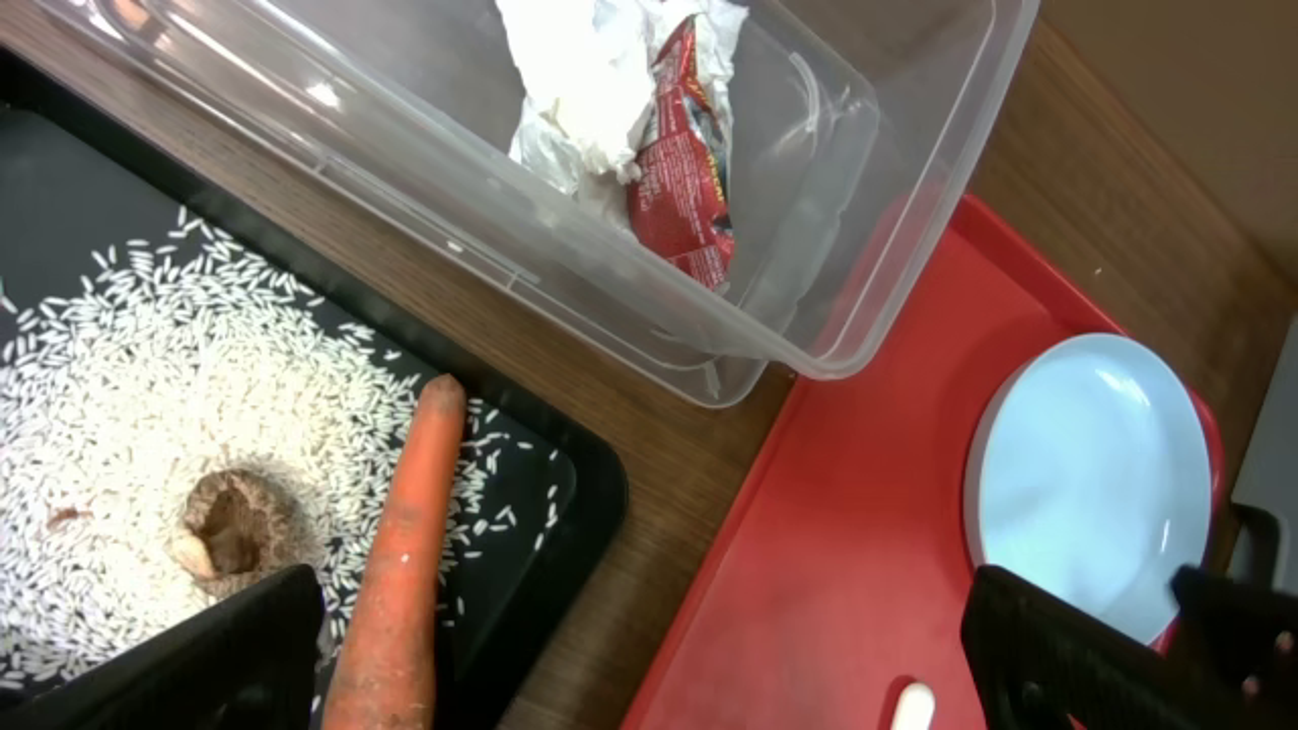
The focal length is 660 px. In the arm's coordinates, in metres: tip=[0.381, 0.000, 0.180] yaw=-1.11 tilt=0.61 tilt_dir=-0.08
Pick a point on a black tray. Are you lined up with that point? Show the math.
Black tray: at (102, 191)
Where the gripper would land if lowered vertically: (491, 472)
Offset right in the image ≈ -0.138 m
Offset up in the image ≈ 0.101 m
Image right, in the arm's axes = (cos(yaw), sin(yaw)) = (cos(-1.11), sin(-1.11)) = (0.445, -0.896)
Image up, in the arm's axes = (-sin(yaw), cos(yaw)) = (0.896, 0.445)
Move = offset right * image right + offset up * image up = -0.138 * (0.445, -0.896) + 0.101 * (0.896, 0.445) = (0.029, 0.169) m
Goal = tip + move = (0.381, 0.000) + (0.029, 0.169) = (0.410, 0.169) m
Distance to move = sqrt(0.029^2 + 0.169^2) = 0.171 m
Lined up (within 0.02 m)? 0.171 >= 0.02, so no
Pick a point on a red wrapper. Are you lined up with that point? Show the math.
Red wrapper: at (678, 205)
Where the gripper would land if lowered vertically: (491, 472)
Offset right in the image ≈ 0.060 m
Offset up in the image ≈ 0.103 m
Image right, in the arm's axes = (cos(yaw), sin(yaw)) = (cos(-1.11), sin(-1.11)) = (0.445, -0.896)
Image up, in the arm's axes = (-sin(yaw), cos(yaw)) = (0.896, 0.445)
Move = offset right * image right + offset up * image up = 0.060 * (0.445, -0.896) + 0.103 * (0.896, 0.445) = (0.119, -0.008) m
Goal = tip + move = (0.381, 0.000) + (0.119, -0.008) = (0.500, -0.008) m
Distance to move = sqrt(0.119^2 + (-0.008)^2) = 0.119 m
Lined up (within 0.02 m)? 0.119 >= 0.02, so no
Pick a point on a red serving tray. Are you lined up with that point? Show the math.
Red serving tray: at (818, 619)
Where the gripper would land if lowered vertically: (491, 472)
Offset right in the image ≈ 0.159 m
Offset up in the image ≈ -0.077 m
Image right, in the arm's axes = (cos(yaw), sin(yaw)) = (cos(-1.11), sin(-1.11)) = (0.445, -0.896)
Image up, in the arm's axes = (-sin(yaw), cos(yaw)) = (0.896, 0.445)
Move = offset right * image right + offset up * image up = 0.159 * (0.445, -0.896) + (-0.077) * (0.896, 0.445) = (0.002, -0.177) m
Goal = tip + move = (0.381, 0.000) + (0.002, -0.177) = (0.383, -0.177) m
Distance to move = sqrt(0.002^2 + (-0.177)^2) = 0.177 m
Lined up (within 0.02 m)? 0.177 >= 0.02, so no
